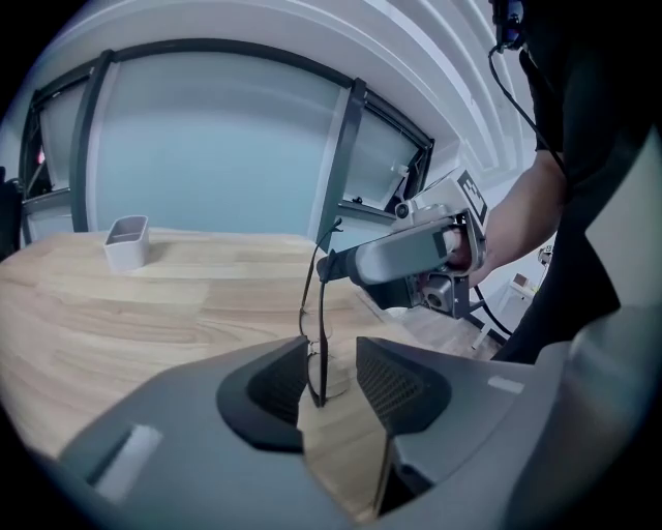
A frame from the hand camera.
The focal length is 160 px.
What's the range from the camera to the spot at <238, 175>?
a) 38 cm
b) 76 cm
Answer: b
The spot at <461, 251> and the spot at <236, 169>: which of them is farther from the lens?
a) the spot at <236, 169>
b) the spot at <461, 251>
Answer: a
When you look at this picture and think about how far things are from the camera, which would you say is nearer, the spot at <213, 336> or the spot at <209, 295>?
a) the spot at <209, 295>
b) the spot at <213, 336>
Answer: b
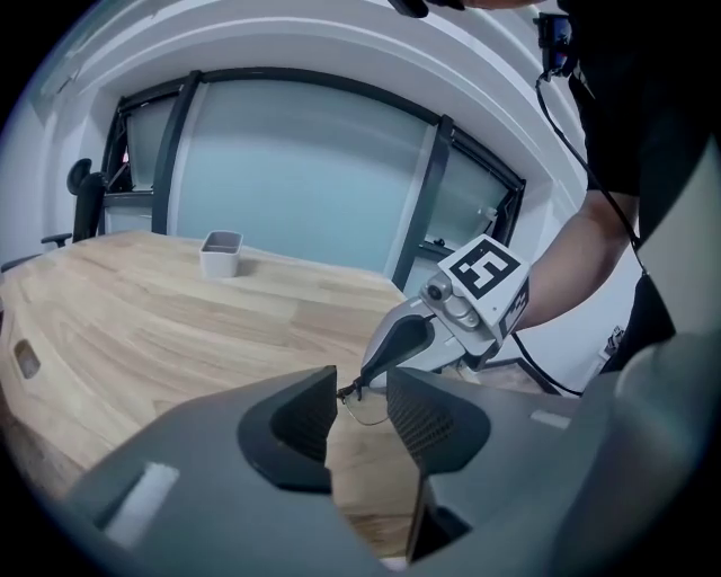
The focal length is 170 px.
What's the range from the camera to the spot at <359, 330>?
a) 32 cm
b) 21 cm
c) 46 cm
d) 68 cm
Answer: a
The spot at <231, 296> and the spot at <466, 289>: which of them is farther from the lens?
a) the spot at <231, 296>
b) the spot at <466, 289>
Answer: a
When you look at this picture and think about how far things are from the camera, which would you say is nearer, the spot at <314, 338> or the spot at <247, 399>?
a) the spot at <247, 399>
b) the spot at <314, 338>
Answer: a
